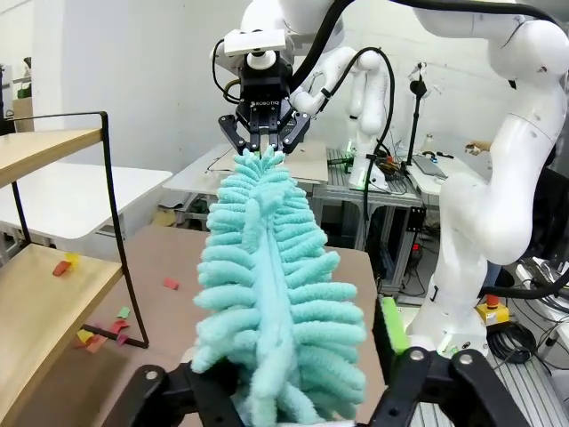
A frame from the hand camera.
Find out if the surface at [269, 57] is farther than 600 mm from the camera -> No.
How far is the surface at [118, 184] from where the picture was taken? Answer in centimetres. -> 110.2 cm.
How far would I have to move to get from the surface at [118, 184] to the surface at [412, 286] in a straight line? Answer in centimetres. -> About 190.2 cm.
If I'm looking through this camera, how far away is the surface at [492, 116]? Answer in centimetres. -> Its depth is about 273.9 cm.
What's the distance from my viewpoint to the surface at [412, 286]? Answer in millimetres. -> The depth is 2084 mm.
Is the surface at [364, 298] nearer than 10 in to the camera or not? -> No.
